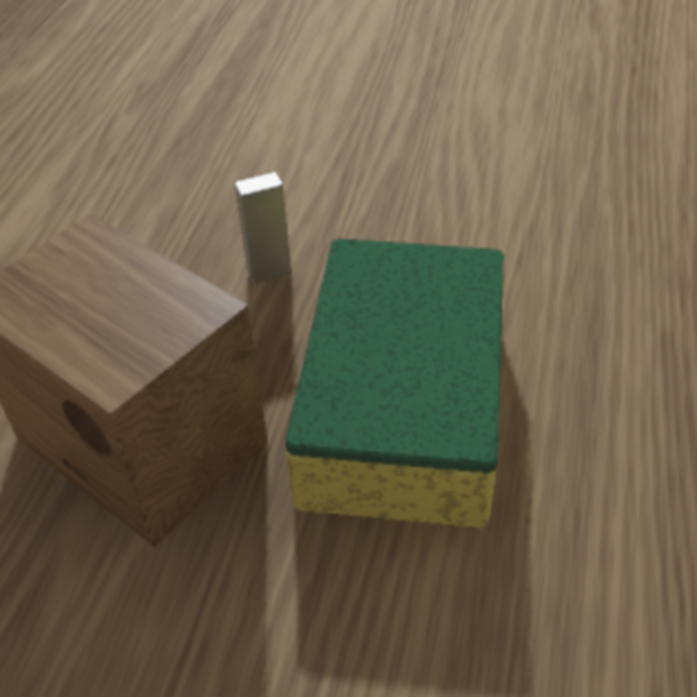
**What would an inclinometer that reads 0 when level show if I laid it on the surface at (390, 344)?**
0 degrees

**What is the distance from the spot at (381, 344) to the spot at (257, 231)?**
3.7 inches

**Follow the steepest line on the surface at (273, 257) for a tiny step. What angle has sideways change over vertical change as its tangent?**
0 degrees

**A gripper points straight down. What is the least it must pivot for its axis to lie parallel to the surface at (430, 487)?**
0 degrees

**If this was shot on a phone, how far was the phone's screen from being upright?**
47 degrees

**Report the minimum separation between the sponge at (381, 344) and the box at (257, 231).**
1.2 inches

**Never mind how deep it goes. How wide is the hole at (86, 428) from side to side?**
0.9 inches

